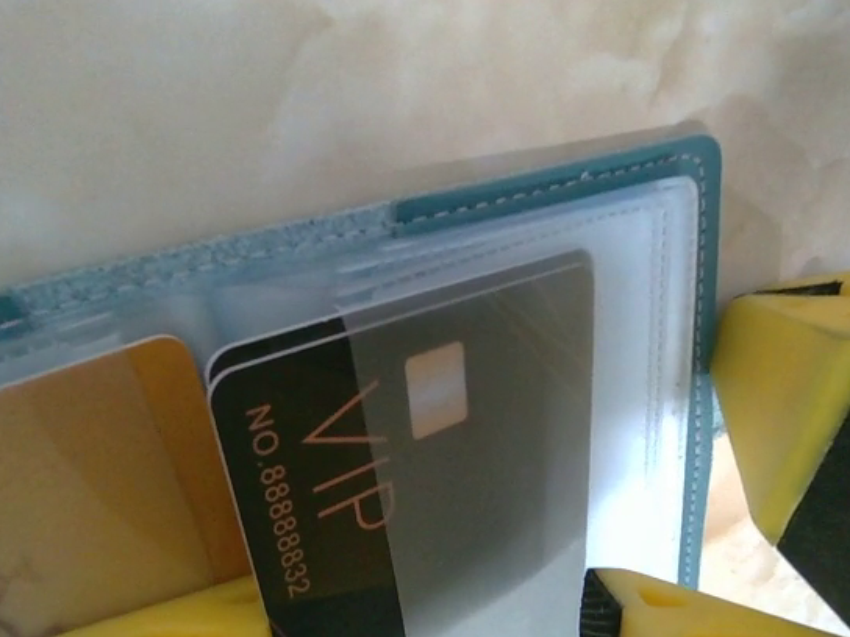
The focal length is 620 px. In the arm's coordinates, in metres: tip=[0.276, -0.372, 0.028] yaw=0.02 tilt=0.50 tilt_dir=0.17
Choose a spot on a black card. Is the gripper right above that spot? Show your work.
Black card: at (428, 459)
Where the gripper would land: (454, 594)
Offset right in the image ≈ -0.004 m
Offset up in the image ≈ 0.025 m
Image right, in the arm's axes = (cos(yaw), sin(yaw)) = (cos(0.02), sin(0.02)) = (1.000, 0.020)
Image up, in the arm's axes = (-sin(yaw), cos(yaw)) = (-0.020, 1.000)
Move = offset right × image right + offset up × image up = -0.004 × (1.000, 0.020) + 0.025 × (-0.020, 1.000) = (-0.005, 0.025) m
Target = tip + move = (0.276, -0.372) + (-0.005, 0.025) = (0.271, -0.347) m
Distance to move = √((-0.005)² + 0.025²) = 0.025 m
Lined up (within 0.02 m)? 0.025 ≥ 0.02, so no
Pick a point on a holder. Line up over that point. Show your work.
Holder: at (553, 178)
Where the gripper would land: (454, 594)
Offset right in the image ≈ 0.022 m
Offset up in the image ≈ 0.060 m
Image right, in the arm's axes = (cos(yaw), sin(yaw)) = (cos(0.02), sin(0.02)) = (1.000, 0.020)
Image up, in the arm's axes = (-sin(yaw), cos(yaw)) = (-0.020, 1.000)
Move = offset right × image right + offset up × image up = 0.022 × (1.000, 0.020) + 0.060 × (-0.020, 1.000) = (0.021, 0.060) m
Target = tip + move = (0.276, -0.372) + (0.021, 0.060) = (0.297, -0.312) m
Distance to move = √(0.021² + 0.060²) = 0.064 m
Lined up before the move (within 0.02 m)? 0.064 ≥ 0.02, so no
